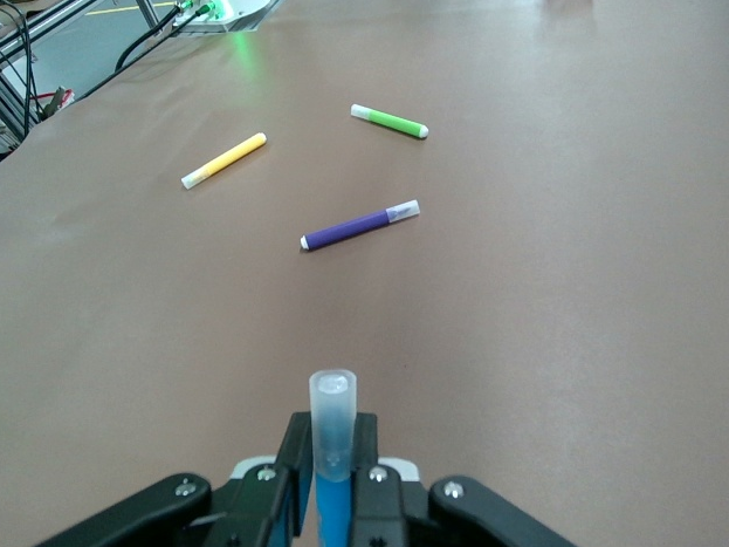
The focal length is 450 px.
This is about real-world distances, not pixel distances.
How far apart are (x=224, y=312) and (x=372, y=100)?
1.323 ft

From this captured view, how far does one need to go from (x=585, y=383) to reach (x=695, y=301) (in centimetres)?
12.4

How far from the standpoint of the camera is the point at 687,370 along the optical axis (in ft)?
1.090

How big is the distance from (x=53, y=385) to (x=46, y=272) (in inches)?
7.16

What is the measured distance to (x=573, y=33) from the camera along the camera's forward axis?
70.5 cm

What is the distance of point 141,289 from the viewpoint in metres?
0.496

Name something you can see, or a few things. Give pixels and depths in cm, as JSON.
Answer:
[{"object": "blue marker", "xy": [331, 465], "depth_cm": 14.7}]

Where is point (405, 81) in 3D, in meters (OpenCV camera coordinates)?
(0.063, -0.296, 0.699)

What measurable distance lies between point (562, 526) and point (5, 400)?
1.615ft

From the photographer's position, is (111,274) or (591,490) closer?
(591,490)

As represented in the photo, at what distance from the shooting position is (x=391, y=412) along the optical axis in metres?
0.352

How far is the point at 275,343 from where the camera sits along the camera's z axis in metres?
0.415

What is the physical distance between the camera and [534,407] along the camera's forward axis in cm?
33.5

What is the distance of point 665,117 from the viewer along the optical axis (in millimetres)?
532

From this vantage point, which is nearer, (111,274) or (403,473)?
(403,473)

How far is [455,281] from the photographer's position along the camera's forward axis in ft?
1.397

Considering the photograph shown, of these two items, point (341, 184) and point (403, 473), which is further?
point (341, 184)

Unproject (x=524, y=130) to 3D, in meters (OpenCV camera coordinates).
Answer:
(0.200, -0.178, 0.563)
